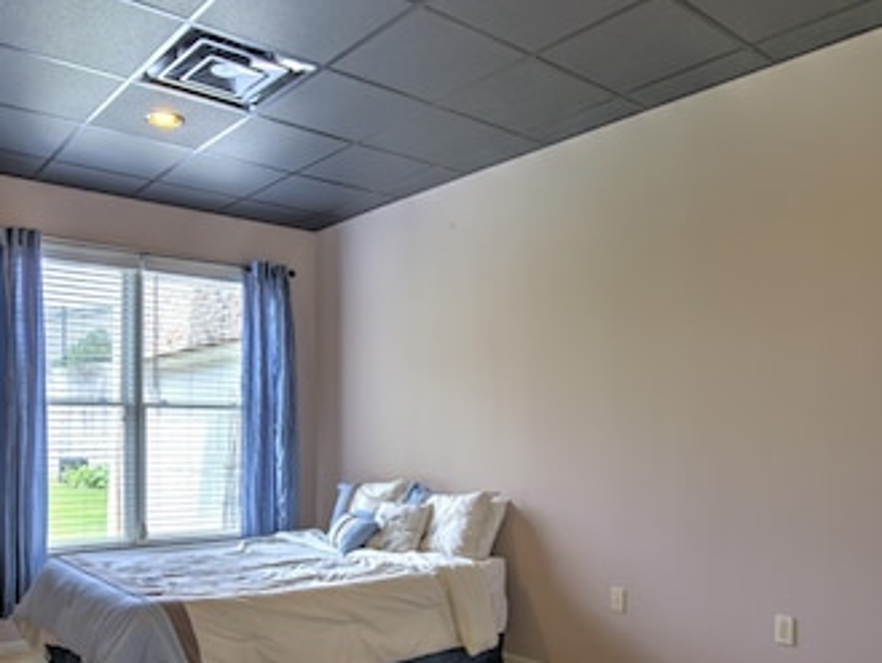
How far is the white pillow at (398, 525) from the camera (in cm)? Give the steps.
Edge pixels: (373, 519), (430, 519)
Physical span: about 31.4 cm
Apparent span = 430 - 373 = 57 px
Focal length: about 820 px
Depth = focal length * physical span / apparent span = 820 * 31.4 / 57 = 451.7 cm
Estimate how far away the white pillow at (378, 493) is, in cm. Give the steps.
Edge pixels: (349, 500), (406, 492)
Physical span: about 34.2 cm
Apparent span = sqrt((406 - 349)^2 + (500 - 492)^2) = 58 px
Depth = focal length * physical span / apparent span = 820 * 34.2 / 58 = 483.5 cm
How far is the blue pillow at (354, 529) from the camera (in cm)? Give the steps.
Edge pixels: (330, 532), (379, 532)
Physical span: about 27.0 cm
Apparent span = 379 - 330 = 49 px
Depth = focal length * physical span / apparent span = 820 * 27.0 / 49 = 451.8 cm
